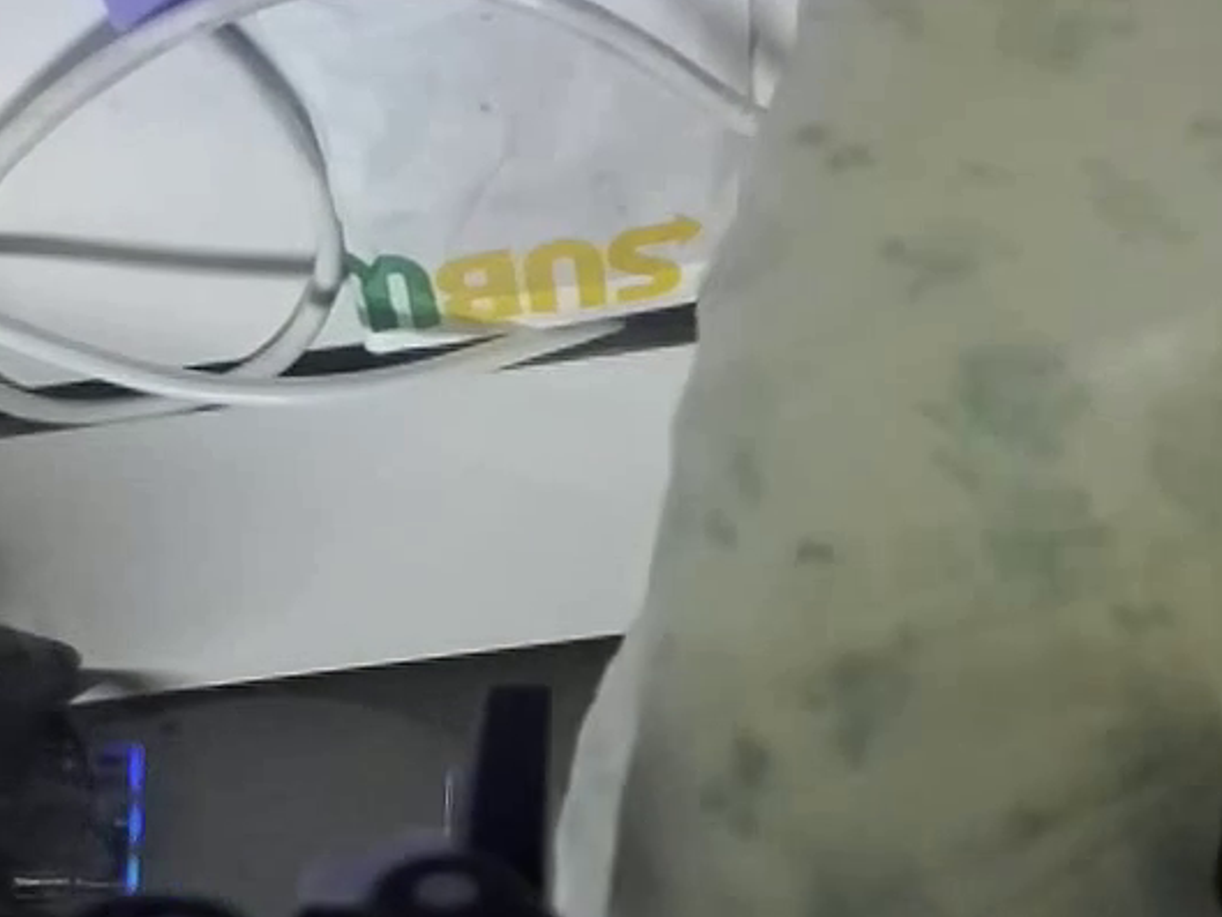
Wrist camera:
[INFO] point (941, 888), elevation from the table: 30.7 centimeters
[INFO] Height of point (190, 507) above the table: 0.0 centimeters
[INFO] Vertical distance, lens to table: 37.3 centimeters
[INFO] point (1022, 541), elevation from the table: 27.4 centimeters
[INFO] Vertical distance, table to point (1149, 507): 27.0 centimeters
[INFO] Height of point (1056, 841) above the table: 30.3 centimeters
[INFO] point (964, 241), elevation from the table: 23.7 centimeters
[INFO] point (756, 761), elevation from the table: 29.3 centimeters
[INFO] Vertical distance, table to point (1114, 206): 23.4 centimeters
